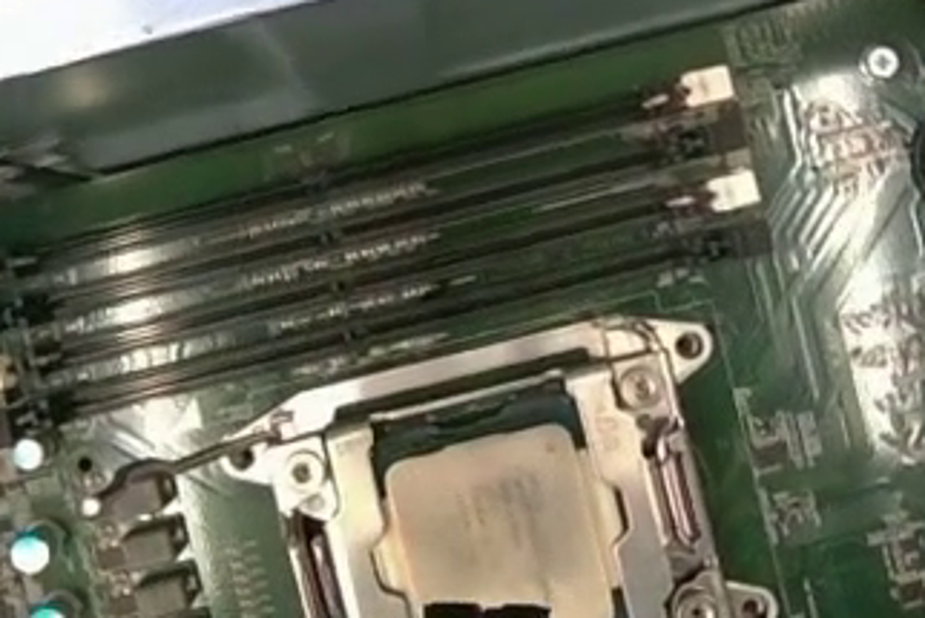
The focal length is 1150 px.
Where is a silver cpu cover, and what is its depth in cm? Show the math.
Pixel: (521, 469)
Opposite edges: (303, 584), (703, 490)
Apparent size = √((703 − 303)² + (584 − 490)²) = 411 px
Physical size ≈ 8.2 cm
Distance = focal length × physical size / apparent size = 1150 × 8.2 / 411 = 22.9 cm
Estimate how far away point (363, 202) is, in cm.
23.2
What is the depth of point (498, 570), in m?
0.23
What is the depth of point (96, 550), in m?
0.23
